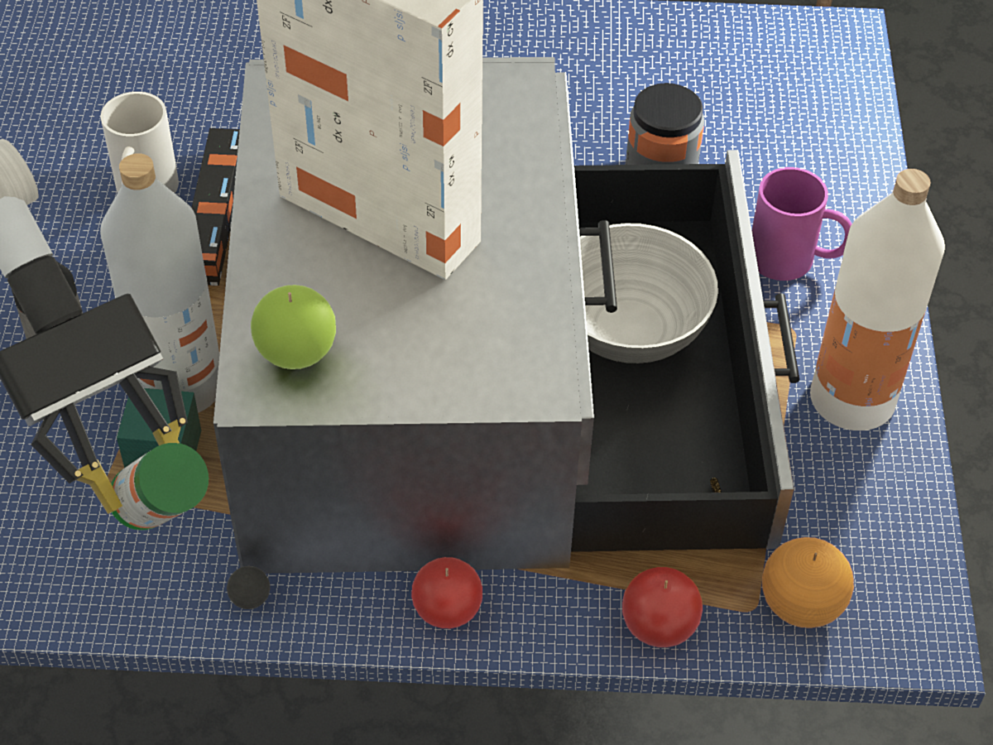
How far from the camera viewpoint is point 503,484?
1557 millimetres

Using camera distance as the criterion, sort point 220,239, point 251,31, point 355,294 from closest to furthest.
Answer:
point 355,294 < point 220,239 < point 251,31

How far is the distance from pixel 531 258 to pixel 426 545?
282 mm

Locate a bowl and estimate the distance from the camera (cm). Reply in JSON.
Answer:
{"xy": [647, 293], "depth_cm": 186.2}

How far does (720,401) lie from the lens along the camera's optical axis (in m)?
1.783

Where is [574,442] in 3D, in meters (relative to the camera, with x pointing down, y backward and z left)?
(0.060, -1.511, -0.067)

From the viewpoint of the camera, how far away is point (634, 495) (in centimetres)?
161.1

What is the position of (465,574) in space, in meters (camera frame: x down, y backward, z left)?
(0.184, -1.595, 0.028)

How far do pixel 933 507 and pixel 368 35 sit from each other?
73.1cm

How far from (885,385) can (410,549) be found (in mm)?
492

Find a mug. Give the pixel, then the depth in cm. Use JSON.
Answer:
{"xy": [141, 134], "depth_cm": 187.5}

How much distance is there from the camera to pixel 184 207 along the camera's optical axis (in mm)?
1614

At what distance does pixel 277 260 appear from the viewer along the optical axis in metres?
1.599

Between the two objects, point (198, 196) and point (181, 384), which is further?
point (198, 196)

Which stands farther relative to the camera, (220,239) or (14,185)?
(220,239)

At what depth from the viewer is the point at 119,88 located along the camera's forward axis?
2078mm

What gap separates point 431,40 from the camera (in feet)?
4.512

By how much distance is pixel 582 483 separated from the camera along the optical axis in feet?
5.182

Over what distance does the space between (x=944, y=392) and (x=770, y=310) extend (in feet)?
3.653
